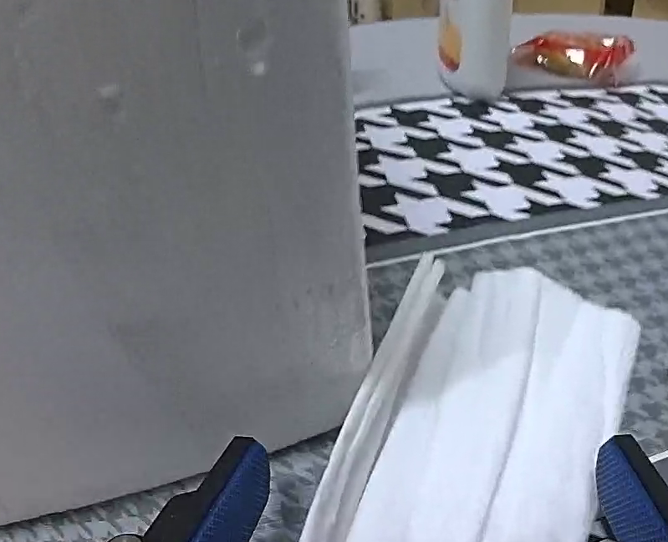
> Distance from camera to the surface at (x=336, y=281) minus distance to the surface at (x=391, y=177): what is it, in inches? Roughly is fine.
-5
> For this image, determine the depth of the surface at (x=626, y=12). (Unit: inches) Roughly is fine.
35
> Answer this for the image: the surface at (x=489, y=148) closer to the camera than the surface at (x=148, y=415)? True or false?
False.
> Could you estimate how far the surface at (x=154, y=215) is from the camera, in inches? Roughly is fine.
3
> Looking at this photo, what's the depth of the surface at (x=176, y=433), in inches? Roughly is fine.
5
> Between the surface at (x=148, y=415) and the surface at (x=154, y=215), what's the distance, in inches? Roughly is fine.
2
